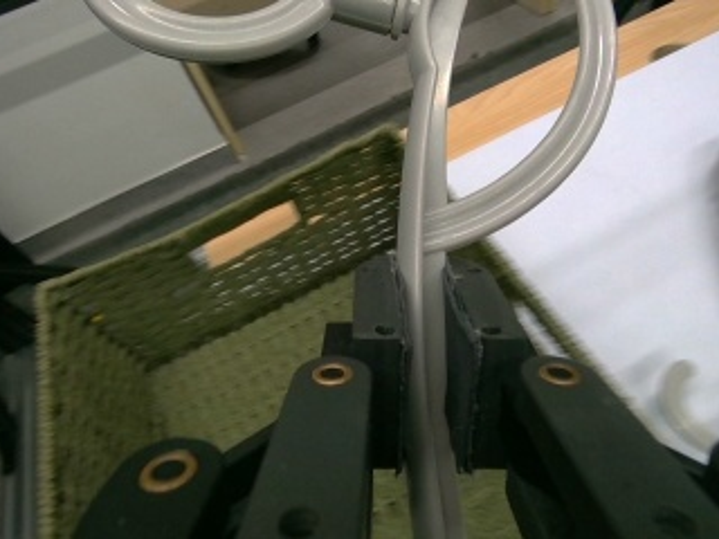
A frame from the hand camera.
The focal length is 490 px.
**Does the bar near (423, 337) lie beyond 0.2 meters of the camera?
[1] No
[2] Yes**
1

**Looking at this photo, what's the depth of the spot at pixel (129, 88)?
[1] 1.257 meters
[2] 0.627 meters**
1

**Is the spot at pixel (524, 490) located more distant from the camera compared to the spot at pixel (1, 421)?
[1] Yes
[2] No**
2

